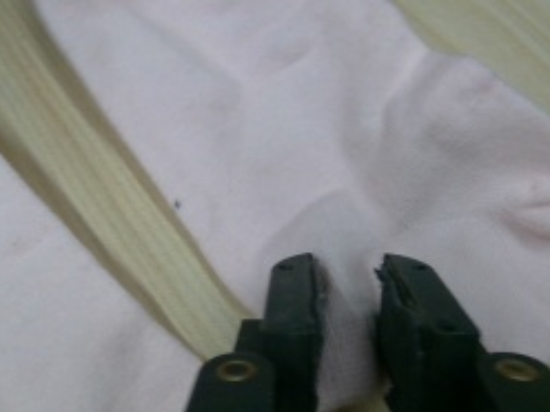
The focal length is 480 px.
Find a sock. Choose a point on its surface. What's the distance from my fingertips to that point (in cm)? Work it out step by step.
Where the fingertips would meet: at (343, 293), depth: about 11.2 cm
Sock: at (335, 142), depth: about 11.0 cm
Ahead = object depth - fingertip depth = 11.0 - 11.2 = -0.2 cm
Right of the fingertips: about -0.2 cm
Down from the fingertips: about -3.5 cm
Distance = sqrt(ahead^2 + right^2 + down^2) = sqrt((-0.2)^2 + (-0.2)^2 + (-3.5)^2) = 3.5 cm
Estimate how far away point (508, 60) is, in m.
0.138
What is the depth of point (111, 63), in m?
0.135
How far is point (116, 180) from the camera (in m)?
0.127
